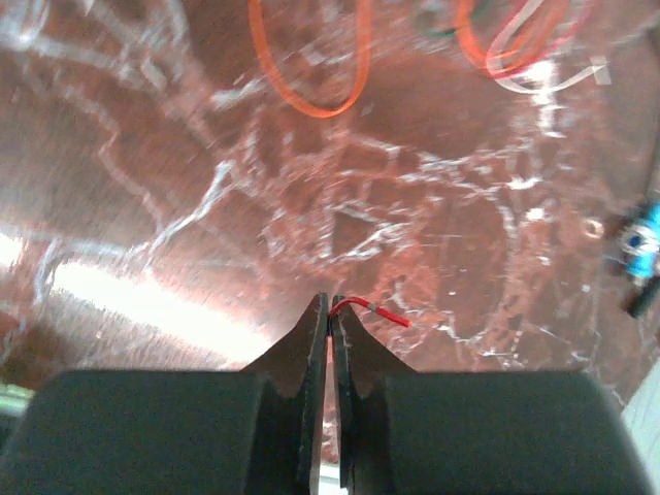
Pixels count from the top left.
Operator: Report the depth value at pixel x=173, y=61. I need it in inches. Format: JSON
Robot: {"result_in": 8.6}
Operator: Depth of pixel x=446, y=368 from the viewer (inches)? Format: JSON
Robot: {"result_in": 16.8}
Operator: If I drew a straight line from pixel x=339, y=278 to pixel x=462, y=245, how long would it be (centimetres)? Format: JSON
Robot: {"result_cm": 12.9}
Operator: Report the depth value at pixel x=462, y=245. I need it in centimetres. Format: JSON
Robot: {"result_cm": 37.4}
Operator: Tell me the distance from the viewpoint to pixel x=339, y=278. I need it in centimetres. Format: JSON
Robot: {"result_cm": 32.2}
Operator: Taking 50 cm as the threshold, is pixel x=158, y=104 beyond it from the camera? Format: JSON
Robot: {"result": false}
